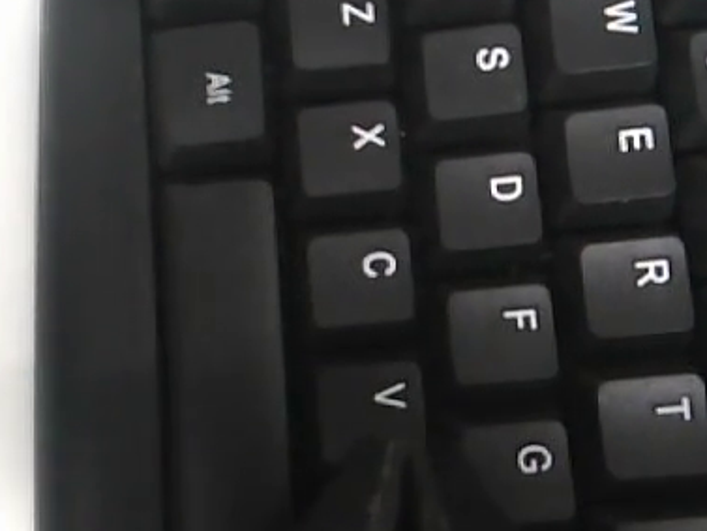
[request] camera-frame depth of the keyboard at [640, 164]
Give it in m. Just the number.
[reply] 0.129
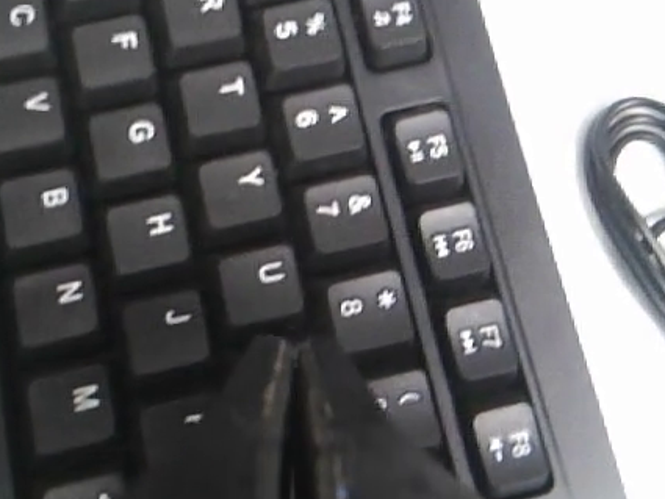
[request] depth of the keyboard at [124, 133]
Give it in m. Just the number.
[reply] 0.148
